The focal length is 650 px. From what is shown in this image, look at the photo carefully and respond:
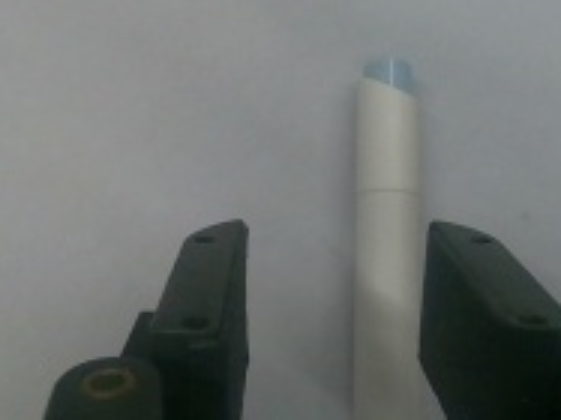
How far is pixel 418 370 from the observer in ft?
0.41

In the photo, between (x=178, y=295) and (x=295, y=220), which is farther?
(x=295, y=220)

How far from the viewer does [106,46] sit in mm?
143

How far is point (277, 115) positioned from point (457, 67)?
0.04 m

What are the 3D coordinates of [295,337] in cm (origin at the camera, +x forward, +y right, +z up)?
(13.2, 0.3, -2.6)

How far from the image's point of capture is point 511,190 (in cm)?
14.0

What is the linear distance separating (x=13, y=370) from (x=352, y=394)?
2.68 inches

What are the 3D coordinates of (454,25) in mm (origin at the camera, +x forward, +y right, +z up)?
(148, 39, 41)

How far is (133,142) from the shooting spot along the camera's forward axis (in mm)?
139

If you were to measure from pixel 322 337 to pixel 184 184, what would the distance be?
1.69 inches

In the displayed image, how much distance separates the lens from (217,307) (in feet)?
0.24

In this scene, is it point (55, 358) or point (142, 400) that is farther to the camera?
point (55, 358)

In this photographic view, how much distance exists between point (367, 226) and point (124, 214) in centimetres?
5.0

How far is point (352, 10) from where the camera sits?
0.15 metres

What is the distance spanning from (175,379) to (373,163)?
73 mm

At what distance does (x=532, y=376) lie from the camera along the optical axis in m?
0.07

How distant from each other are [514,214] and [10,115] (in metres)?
0.11

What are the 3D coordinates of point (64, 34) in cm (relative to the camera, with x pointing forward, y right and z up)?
(14.3, -4.7, 3.8)

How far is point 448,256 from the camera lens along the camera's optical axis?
0.279 ft

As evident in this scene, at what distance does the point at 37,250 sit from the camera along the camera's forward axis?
133 mm
